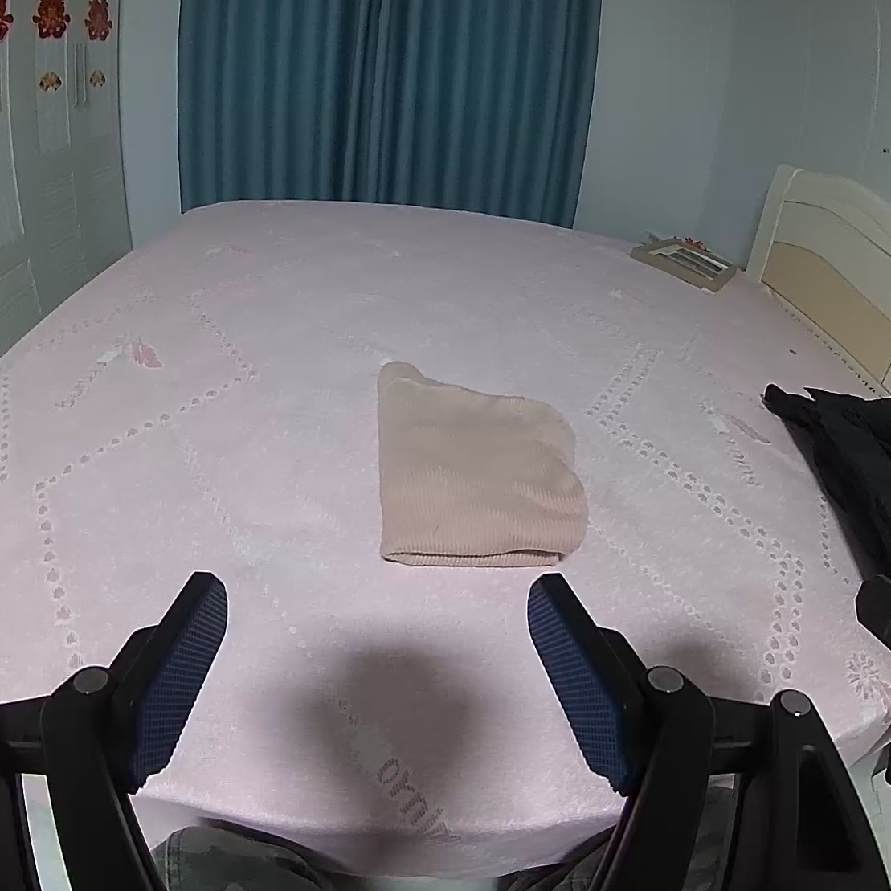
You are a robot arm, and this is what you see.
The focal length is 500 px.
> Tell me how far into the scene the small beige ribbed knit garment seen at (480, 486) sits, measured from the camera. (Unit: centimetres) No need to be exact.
Close to 46 cm.
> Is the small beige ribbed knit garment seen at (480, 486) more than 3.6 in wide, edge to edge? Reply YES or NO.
YES
